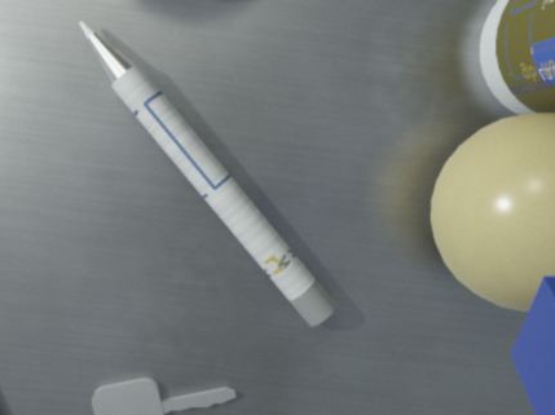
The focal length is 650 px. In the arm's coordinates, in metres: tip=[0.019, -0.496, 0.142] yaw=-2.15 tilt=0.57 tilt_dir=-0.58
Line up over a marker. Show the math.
Marker: pixel (212, 182)
Spot straight below the gripper: (235, 215)
Gap right in the picture ≈ -0.008 m
Gap up in the picture ≈ 0.013 m
Picture right, in the arm's axes = (cos(yaw), sin(yaw)) = (cos(-2.15), sin(-2.15)) = (-0.547, -0.837)
Picture up, in the arm's axes = (-sin(yaw), cos(yaw)) = (0.837, -0.547)
Move = gap right × picture right + gap up × picture up = -0.008 × (-0.547, -0.837) + 0.013 × (0.837, -0.547) = (0.015, 0.000) m
New position = tip + move = (0.019, -0.496) + (0.015, 0.000) = (0.034, -0.496) m
Distance to move = √(0.015² + 0.000²) = 0.015 m
Lined up before moving (within 0.02 m)? 0.015 < 0.02, so yes
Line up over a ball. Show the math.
Ball: pixel (537, 207)
Spot straight below the gripper: (235, 215)
Gap right in the picture ≈ 0.088 m
Gap up in the picture ≈ 0.008 m
Picture right, in the arm's axes = (cos(yaw), sin(yaw)) = (cos(-2.15), sin(-2.15)) = (-0.547, -0.837)
Picture up, in the arm's axes = (-sin(yaw), cos(yaw)) = (0.837, -0.547)
Move = gap right × picture right + gap up × picture up = 0.088 × (-0.547, -0.837) + 0.008 × (0.837, -0.547) = (-0.041, -0.078) m
New position = tip + move = (0.019, -0.496) + (-0.041, -0.078) = (-0.022, -0.574) m
Distance to move = √((-0.041)² + (-0.078)²) = 0.088 m
Lined up before moving (within 0.02 m)? 0.088 ≥ 0.02, so no
